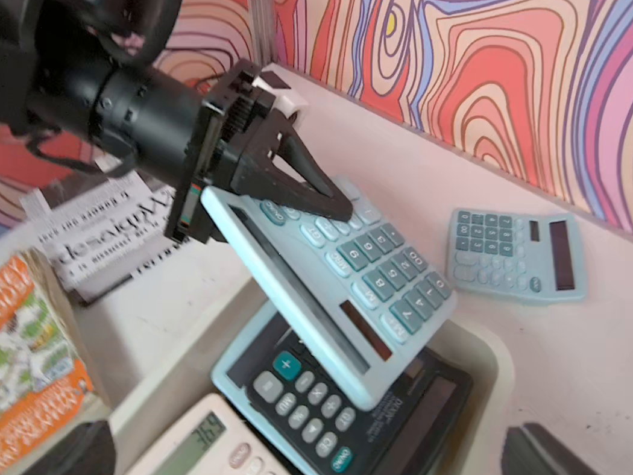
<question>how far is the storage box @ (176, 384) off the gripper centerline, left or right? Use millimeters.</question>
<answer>106 mm to the left</answer>
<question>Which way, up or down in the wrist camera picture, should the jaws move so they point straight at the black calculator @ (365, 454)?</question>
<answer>down</answer>
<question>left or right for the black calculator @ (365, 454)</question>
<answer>right</answer>
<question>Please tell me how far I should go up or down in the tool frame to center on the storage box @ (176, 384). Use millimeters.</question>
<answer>152 mm down</answer>
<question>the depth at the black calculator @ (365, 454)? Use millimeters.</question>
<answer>~284 mm</answer>
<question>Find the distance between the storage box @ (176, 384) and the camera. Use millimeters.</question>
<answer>~303 mm</answer>
